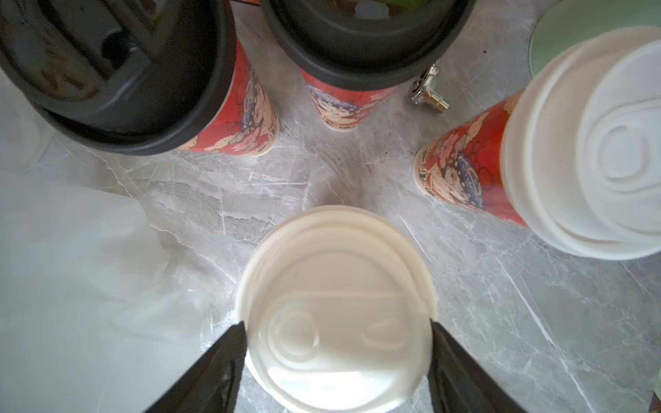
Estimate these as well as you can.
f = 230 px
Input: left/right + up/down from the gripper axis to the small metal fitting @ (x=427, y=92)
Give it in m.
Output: 0.098 m right, 0.079 m up
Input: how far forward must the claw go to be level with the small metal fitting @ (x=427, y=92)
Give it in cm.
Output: 19.8 cm
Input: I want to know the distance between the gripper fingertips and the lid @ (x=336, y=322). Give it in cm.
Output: 1.2 cm
